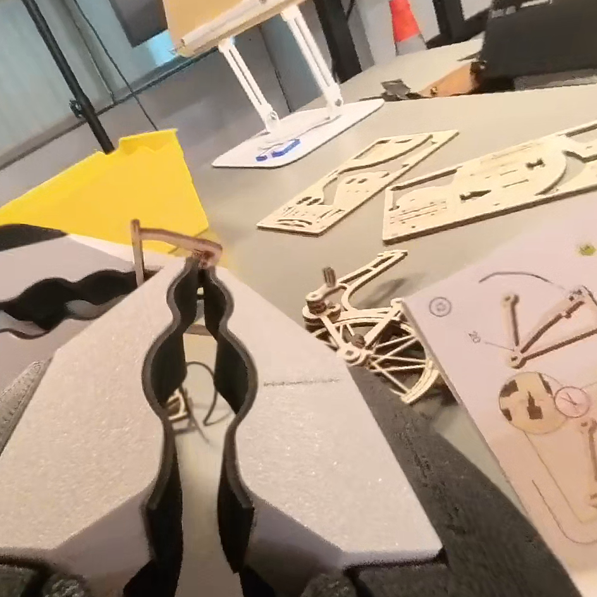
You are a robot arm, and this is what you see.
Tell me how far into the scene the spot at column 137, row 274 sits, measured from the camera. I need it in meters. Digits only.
0.156
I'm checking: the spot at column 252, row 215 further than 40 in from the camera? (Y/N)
N
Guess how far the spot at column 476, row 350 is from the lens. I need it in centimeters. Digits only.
16.9
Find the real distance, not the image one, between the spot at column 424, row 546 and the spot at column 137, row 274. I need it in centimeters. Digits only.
11.8
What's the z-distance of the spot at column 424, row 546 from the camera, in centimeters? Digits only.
6.8
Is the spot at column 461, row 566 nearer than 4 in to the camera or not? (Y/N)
Y
